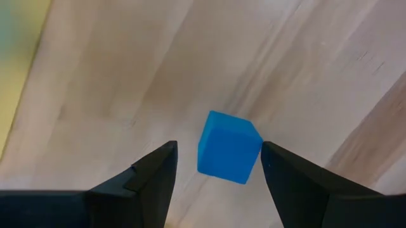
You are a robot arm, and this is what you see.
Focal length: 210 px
sideways + vertical offset from gripper axis to the blue cube near x=229, y=147
[m] -> 0.003 meters right and 0.003 meters up.
